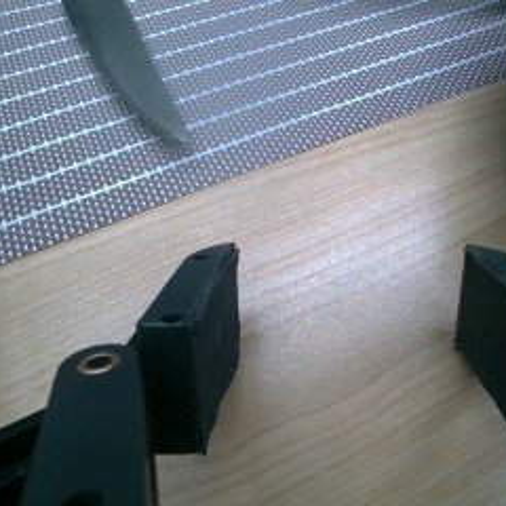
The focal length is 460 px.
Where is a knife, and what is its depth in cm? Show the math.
Location: (127, 64)
Edge pixels: (107, 80), (151, 59)
Size in the image = √((151 − 107)² + (80 − 59)²) = 49 px
Actual size ≈ 1.7 cm
Distance = focal length × actual size ÷ size in the image = 460 × 1.7 ÷ 49 = 16.0 cm
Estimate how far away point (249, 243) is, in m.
0.122
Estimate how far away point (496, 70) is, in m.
0.158
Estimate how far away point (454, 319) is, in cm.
11.2
